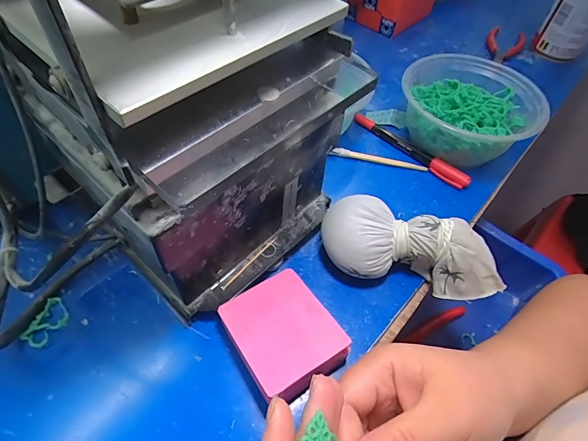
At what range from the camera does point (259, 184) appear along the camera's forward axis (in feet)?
0.756

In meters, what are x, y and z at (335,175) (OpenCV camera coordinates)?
(0.042, -0.046, 0.372)

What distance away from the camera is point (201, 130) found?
17.1 centimetres

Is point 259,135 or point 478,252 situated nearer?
point 259,135

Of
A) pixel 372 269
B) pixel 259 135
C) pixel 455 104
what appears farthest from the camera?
pixel 455 104

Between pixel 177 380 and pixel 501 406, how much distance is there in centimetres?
19.3

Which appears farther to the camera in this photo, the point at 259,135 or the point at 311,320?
the point at 311,320

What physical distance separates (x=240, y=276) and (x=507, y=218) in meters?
1.078

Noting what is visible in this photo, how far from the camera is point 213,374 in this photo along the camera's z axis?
251 millimetres

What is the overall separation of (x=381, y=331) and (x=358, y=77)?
0.230 m

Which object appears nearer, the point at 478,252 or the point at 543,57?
the point at 478,252

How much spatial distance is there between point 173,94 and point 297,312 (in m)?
0.166

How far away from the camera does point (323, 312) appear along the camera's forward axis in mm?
254

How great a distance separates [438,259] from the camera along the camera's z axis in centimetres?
28.1

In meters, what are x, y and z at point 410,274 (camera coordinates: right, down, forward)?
(0.097, 0.045, 0.305)

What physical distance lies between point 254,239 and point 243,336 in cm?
7.4

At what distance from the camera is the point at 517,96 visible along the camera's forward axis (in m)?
0.376

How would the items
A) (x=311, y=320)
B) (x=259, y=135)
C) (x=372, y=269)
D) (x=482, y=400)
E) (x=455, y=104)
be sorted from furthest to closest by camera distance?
(x=455, y=104)
(x=372, y=269)
(x=311, y=320)
(x=259, y=135)
(x=482, y=400)

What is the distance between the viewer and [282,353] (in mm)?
235

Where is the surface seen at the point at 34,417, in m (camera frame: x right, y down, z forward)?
(-0.162, 0.123, 0.231)

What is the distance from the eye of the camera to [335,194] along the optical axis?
36.6 centimetres

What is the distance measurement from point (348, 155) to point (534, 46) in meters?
0.375

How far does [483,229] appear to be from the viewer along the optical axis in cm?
41.8
